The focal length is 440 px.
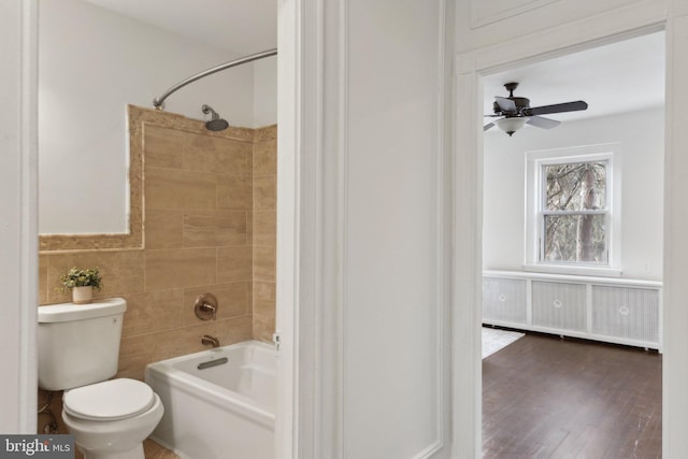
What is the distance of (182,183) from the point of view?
9.36 feet

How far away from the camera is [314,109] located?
4.71 feet

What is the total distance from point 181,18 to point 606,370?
14.6 feet

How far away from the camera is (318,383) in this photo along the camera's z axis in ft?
4.79

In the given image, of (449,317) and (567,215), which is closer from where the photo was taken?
(449,317)

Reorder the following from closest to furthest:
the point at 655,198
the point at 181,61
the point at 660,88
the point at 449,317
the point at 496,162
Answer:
1. the point at 449,317
2. the point at 181,61
3. the point at 660,88
4. the point at 655,198
5. the point at 496,162

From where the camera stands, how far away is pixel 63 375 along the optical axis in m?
2.20

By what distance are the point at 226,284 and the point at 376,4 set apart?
7.05ft

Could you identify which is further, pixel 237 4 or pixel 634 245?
pixel 634 245

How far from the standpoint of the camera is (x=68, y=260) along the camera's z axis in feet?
7.75

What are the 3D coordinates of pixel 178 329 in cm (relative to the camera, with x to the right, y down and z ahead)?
(-108, 66, 286)

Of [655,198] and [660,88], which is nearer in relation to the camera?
[660,88]

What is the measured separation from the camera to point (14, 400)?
0.87 m

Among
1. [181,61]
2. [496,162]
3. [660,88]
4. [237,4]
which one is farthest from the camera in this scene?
[496,162]

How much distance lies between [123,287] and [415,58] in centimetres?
207

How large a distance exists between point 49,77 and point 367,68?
5.88 feet

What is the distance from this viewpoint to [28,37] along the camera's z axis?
2.91 feet

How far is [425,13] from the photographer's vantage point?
1.92m

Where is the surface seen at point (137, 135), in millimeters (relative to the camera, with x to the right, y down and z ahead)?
(-1248, -564, 2627)

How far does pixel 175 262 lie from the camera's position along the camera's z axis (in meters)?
2.83

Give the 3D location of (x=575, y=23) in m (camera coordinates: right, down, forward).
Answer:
(0.90, -0.81, 1.70)

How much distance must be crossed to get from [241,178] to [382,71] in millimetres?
1770

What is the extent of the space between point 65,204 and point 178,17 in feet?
4.15
